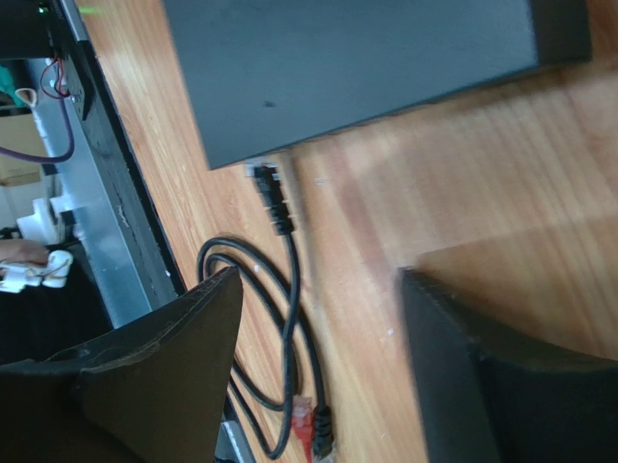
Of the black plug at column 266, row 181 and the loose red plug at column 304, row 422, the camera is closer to the black plug.
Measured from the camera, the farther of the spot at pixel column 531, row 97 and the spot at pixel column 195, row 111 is the spot at pixel column 195, row 111.
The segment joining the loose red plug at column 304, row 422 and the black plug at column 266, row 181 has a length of 152 mm.
